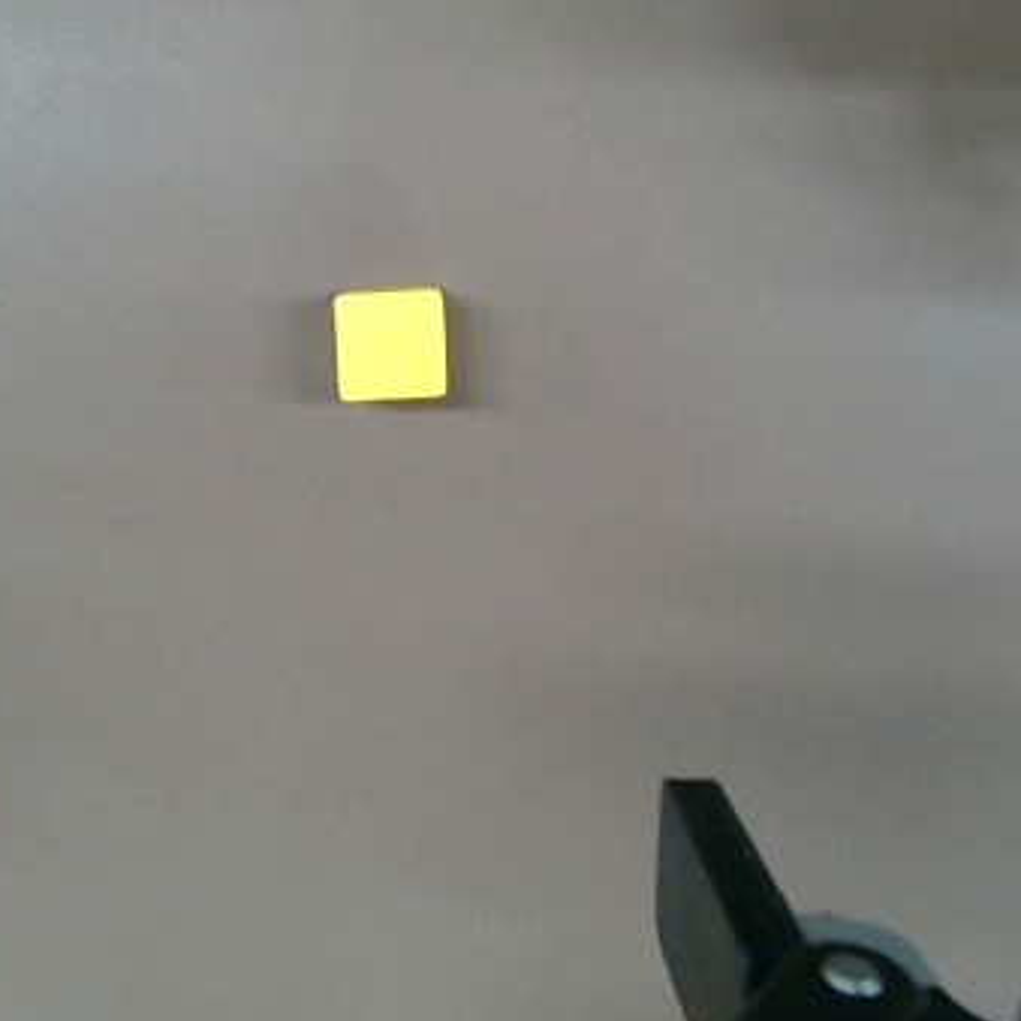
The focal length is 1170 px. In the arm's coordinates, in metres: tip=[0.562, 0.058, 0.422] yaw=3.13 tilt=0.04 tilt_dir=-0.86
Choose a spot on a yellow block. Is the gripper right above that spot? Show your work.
Yellow block: pixel (387, 326)
Where the gripper would land: (401, 432)
Error right in the image ~ -0.005 m
Error up in the image ~ 0.055 m
Image right, in the arm's axes = (cos(yaw), sin(yaw)) = (cos(3.13), sin(3.13)) = (-1.000, 0.012)
Image up, in the arm's axes = (-sin(yaw), cos(yaw)) = (-0.012, -1.000)
Move = error right * image right + error up * image up = -0.005 * (-1.000, 0.012) + 0.055 * (-0.012, -1.000) = (0.004, -0.055) m
Target = tip + move = (0.562, 0.058) + (0.004, -0.055) = (0.566, 0.003) m
Distance to move = sqrt(0.004**2 + (-0.055)**2) = 0.055 m
Lined up (within 0.02 m)? 0.055 >= 0.02, so no
